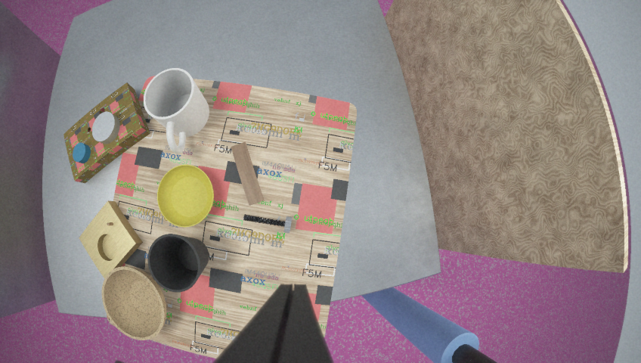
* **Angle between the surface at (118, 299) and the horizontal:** 52 deg
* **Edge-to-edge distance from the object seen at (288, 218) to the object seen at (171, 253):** 6.9 centimetres
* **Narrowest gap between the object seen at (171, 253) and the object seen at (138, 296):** 3.0 centimetres
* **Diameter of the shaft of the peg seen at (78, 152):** 3.2 centimetres
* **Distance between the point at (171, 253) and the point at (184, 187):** 9.9 centimetres
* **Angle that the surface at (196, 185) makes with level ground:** 0 deg
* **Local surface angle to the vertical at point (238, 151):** 90 deg
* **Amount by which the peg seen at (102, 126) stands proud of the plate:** 1.7 centimetres
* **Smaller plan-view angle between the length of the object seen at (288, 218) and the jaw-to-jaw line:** 9 deg
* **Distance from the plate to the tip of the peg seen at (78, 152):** 1.5 centimetres
